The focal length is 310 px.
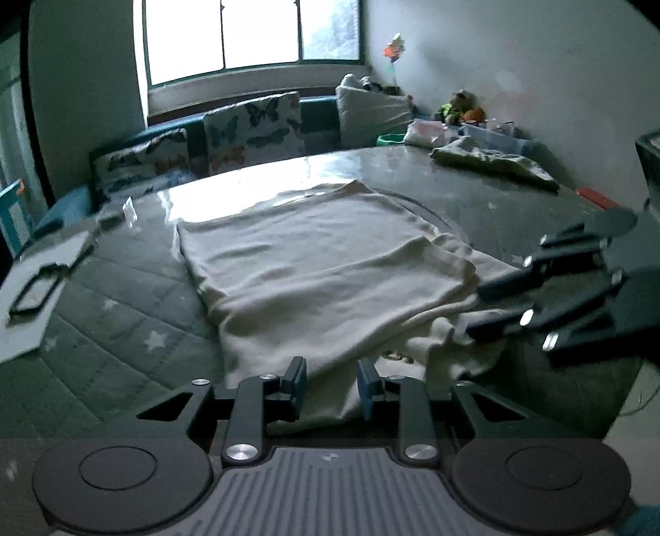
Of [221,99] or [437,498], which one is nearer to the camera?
[437,498]

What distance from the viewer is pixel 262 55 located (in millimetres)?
2075

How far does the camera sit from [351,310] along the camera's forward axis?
0.235 metres

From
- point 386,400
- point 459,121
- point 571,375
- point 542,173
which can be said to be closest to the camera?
point 386,400

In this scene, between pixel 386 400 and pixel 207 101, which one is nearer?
pixel 386 400

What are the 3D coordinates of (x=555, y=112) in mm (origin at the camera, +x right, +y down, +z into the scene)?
(1283, -1011, 1180)

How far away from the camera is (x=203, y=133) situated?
61.55 inches

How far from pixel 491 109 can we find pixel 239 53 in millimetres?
2079

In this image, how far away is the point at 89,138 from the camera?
128.7 centimetres

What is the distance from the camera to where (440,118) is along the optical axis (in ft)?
6.133

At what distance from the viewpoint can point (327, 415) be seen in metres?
0.170

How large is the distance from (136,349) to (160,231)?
0.749ft

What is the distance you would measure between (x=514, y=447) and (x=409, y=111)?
7.892 feet

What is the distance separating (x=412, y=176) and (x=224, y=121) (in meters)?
1.510

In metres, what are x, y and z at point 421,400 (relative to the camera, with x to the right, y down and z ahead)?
(0.026, 0.033, 0.084)

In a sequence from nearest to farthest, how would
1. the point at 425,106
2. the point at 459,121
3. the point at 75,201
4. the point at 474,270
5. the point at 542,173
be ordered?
the point at 474,270
the point at 542,173
the point at 75,201
the point at 459,121
the point at 425,106

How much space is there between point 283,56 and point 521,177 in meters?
2.590

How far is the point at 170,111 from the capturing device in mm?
1680

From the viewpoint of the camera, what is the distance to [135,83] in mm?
1282

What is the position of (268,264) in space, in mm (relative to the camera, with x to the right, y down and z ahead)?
(-65, -26, 312)

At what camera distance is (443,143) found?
2.237ft

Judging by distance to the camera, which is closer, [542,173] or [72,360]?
[72,360]

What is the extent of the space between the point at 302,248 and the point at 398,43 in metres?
2.387
